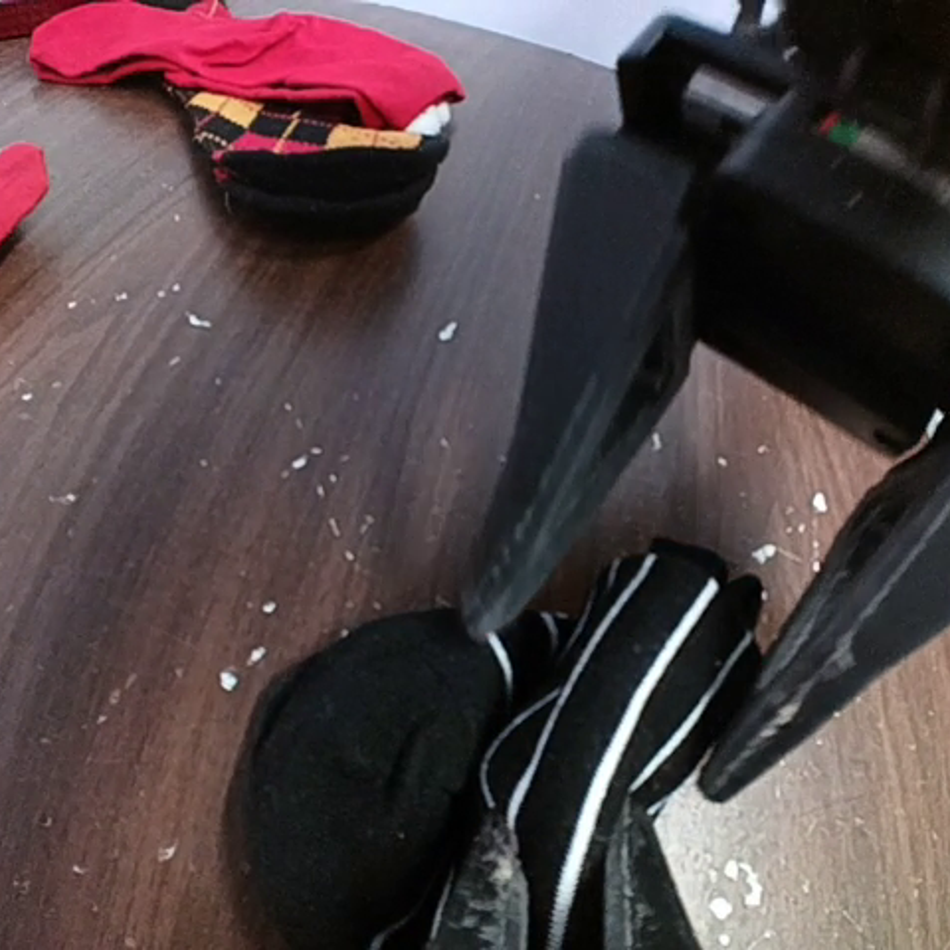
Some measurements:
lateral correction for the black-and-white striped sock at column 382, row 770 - Left
